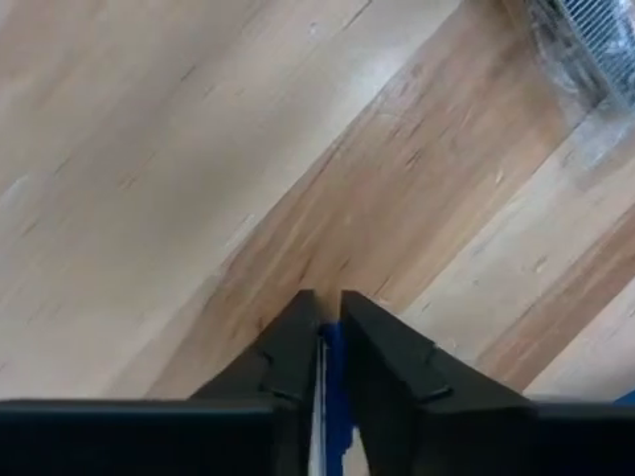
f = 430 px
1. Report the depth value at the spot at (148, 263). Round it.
I'd estimate 9 cm.
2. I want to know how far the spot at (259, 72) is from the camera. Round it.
9 cm from the camera.
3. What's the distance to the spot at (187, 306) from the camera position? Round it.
It's roughly 10 cm from the lens.
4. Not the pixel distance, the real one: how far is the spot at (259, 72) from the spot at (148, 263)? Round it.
Just about 5 cm.
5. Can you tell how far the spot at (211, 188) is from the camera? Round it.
9 cm, roughly.
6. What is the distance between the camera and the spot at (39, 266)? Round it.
Estimated at 9 cm.
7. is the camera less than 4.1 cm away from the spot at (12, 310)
no
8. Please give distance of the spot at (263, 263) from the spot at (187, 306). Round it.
I'd say 2 cm.
